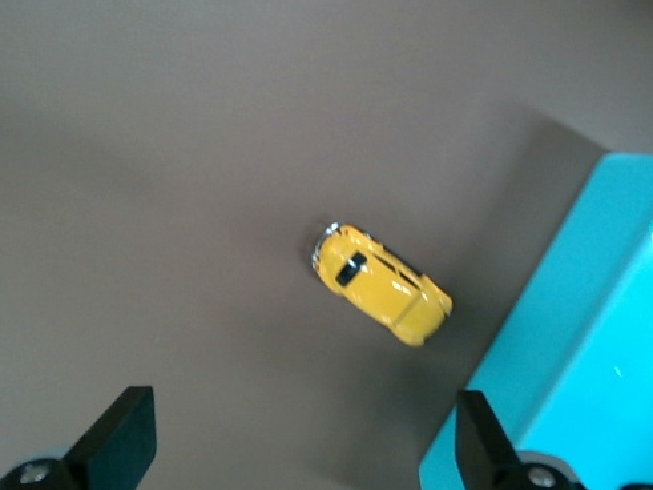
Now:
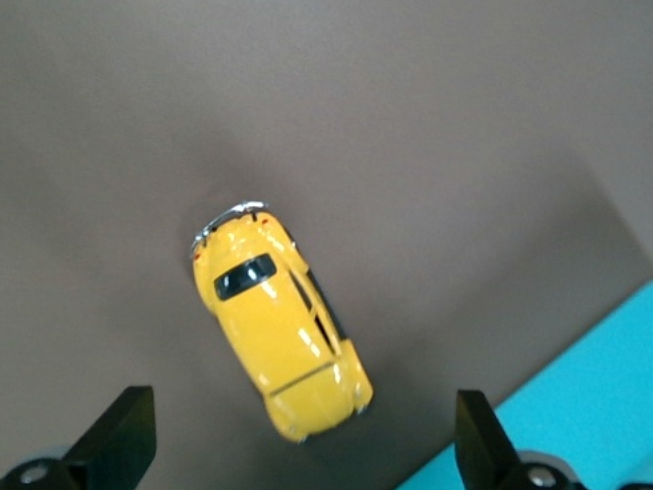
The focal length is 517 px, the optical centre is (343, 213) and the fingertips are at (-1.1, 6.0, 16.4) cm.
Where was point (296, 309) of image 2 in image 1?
[386, 273]
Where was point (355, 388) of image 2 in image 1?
[440, 301]
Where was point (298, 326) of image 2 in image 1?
[391, 281]
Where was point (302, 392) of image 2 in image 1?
[411, 316]
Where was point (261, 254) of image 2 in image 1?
[354, 253]
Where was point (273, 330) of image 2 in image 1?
[379, 289]
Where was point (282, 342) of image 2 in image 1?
[387, 293]
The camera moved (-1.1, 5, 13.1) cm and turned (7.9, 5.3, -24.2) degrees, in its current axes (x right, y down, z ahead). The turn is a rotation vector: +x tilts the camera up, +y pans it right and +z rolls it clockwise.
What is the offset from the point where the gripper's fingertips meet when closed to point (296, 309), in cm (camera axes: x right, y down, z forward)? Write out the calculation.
Same point in image 1: (386, 273)
Lens distortion: small
Corrected for the turn = (386, 273) rotated by (-7.9, -5.3, 24.2) degrees = (296, 347)
Parallax in y = 347 - 309 = 38 px
Pixels from centre = 347 - 213 = 134 px
Depth = (focal length * move down - pixels from centre * move ahead) / parallax = (517 * 5 - 134 * 13.1) / 38 = (2585 - 1755.4) / 38 = 829.6 / 38 = 21.8 cm
Right of the camera = (x - centre x) * depth / focal length = (296 - 343) * 21.8 / 517 = -2.0 cm
Down from the camera = (y - centre y) * depth / focal length = (309 - 213) * 21.8 / 517 = 4.0 cm
Offset = (right, down, depth) - fingertips = (-2.0, 4.0, 21.8) - (-1.1, 6.0, 16.4) = (-0.9, -2.0, 5.4) cm
Between the fingers? no
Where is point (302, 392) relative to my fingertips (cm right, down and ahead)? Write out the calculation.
Same point in image 1: (411, 316)
Lens distortion: small
Corrected for the turn = (411, 316) rotated by (-7.9, -5.3, 24.2) degrees = (301, 400)
Parallax in y = 400 - 392 = 8 px, too small to triangulate
Depth ~ 22.0 cm
Right of the camera = (x - centre x) * depth / focal length = (302 - 343) * 22.0 / 517 = -1.7 cm
Down from the camera = (y - centre y) * depth / focal length = (392 - 213) * 22.0 / 517 = 7.6 cm
Offset = (right, down, depth) - fingertips = (-1.7, 7.6, 22.0) - (-1.1, 6.0, 16.4) = (-0.6, 1.6, 5.6) cm
Between the fingers? no
